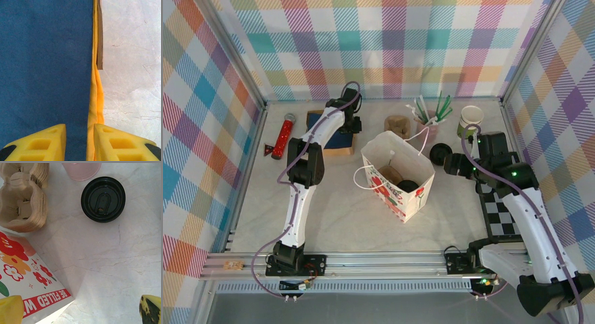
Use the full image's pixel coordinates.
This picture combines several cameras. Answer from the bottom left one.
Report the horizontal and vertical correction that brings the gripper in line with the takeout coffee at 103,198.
4.9 centimeters to the right, then 2.7 centimeters up
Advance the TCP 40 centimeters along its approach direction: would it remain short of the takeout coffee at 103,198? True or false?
false
